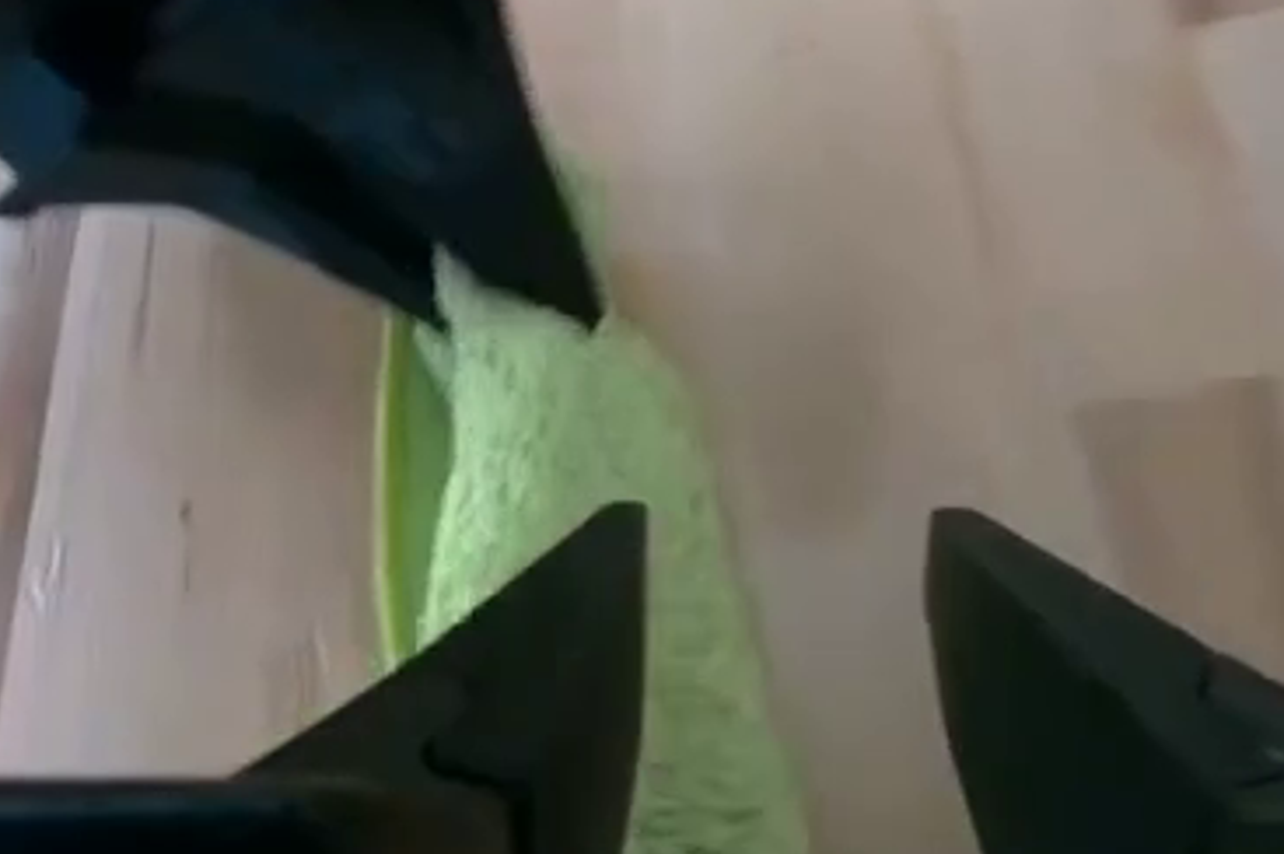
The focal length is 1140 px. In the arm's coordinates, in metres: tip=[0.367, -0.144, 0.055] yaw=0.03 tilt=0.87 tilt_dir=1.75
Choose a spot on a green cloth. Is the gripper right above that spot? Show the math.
Green cloth: pixel (561, 407)
Going straight down, the gripper lands at: (853, 707)
Offset right in the image ≈ -0.043 m
Offset up in the image ≈ 0.046 m
Image right, in the arm's axes = (cos(yaw), sin(yaw)) = (cos(0.03), sin(0.03)) = (1.000, 0.030)
Image up, in the arm's axes = (-sin(yaw), cos(yaw)) = (-0.030, 1.000)
Move = offset right × image right + offset up × image up = -0.043 × (1.000, 0.030) + 0.046 × (-0.030, 1.000) = (-0.044, 0.045) m
Goal = tip + move = (0.367, -0.144) + (-0.044, 0.045) = (0.323, -0.099) m
Length of the move = √((-0.044)² + 0.045²) = 0.063 m
Lined up (within 0.02 m)? 0.063 ≥ 0.02, so no
